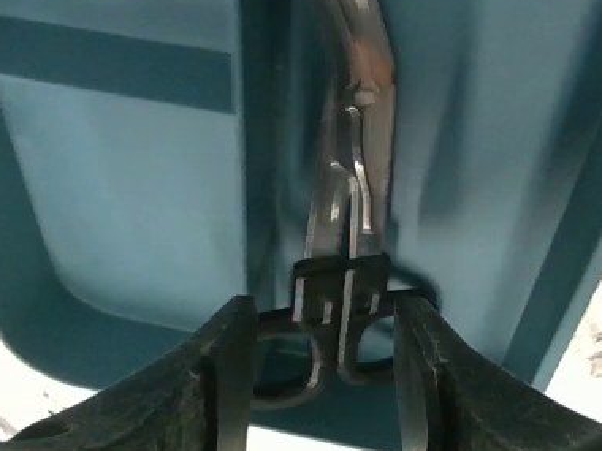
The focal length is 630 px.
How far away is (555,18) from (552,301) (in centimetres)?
6.5

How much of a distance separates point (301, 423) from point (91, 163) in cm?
9.7

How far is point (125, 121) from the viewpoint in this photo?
0.164 m

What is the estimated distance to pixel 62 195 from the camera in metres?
0.187

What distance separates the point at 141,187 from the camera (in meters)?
0.177

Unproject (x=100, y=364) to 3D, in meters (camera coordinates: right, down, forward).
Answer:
(-0.064, 0.045, 0.205)

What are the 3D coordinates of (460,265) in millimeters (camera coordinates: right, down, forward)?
(43, 11, 166)

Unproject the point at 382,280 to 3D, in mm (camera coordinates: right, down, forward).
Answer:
(21, 14, 158)

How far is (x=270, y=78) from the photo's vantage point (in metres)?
0.139

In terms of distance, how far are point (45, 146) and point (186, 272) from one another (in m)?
0.054

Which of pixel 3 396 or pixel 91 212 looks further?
pixel 3 396

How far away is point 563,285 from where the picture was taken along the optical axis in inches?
5.41

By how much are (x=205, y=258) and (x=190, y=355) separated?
85 mm

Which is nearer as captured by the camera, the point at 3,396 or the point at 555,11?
the point at 555,11

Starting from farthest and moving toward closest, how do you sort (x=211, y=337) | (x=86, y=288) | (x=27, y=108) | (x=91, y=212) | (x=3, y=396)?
(x=3, y=396)
(x=86, y=288)
(x=91, y=212)
(x=27, y=108)
(x=211, y=337)

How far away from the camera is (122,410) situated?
8.4 centimetres

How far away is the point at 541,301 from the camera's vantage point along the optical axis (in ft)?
0.506

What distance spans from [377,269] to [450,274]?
26mm

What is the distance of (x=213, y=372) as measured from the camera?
98mm

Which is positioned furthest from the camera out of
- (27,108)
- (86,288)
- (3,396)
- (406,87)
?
(3,396)

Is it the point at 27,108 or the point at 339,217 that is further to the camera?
the point at 27,108

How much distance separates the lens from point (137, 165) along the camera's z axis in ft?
0.566

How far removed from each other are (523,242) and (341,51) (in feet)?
0.228
